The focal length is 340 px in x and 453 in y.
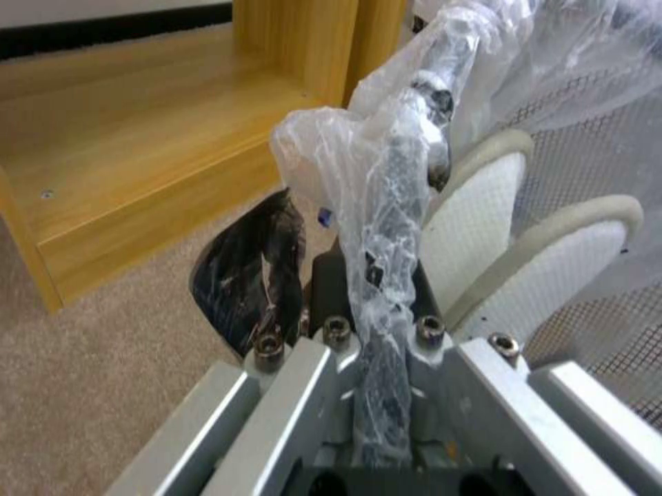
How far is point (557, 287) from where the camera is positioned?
148 millimetres

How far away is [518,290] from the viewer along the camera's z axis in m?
0.142

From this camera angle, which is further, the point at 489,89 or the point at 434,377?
the point at 489,89

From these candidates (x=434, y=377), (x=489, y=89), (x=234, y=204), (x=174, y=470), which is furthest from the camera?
(x=234, y=204)

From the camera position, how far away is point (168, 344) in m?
0.437

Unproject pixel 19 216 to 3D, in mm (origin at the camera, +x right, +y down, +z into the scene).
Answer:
(-339, -27, 362)

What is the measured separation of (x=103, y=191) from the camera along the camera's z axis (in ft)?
1.480

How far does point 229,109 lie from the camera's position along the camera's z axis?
24.76 inches

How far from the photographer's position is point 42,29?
627 mm

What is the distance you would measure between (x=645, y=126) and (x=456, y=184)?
0.089 meters

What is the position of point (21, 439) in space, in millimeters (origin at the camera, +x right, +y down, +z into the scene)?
(-322, 149, 346)

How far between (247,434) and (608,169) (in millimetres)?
185

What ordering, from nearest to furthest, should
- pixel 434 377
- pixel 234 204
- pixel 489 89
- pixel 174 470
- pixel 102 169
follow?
pixel 174 470, pixel 434 377, pixel 489 89, pixel 102 169, pixel 234 204

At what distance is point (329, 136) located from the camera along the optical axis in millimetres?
107

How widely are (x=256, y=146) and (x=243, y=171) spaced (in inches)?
1.56

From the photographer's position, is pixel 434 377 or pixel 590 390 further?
pixel 434 377

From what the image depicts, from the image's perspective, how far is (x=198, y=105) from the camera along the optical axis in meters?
0.617

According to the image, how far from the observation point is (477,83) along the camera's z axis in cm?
11.9

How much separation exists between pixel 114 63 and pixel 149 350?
1.550ft

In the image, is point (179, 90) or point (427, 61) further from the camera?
point (179, 90)

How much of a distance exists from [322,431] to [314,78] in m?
0.691

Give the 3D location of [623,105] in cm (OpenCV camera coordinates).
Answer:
(12.6, -4.7, 14.4)
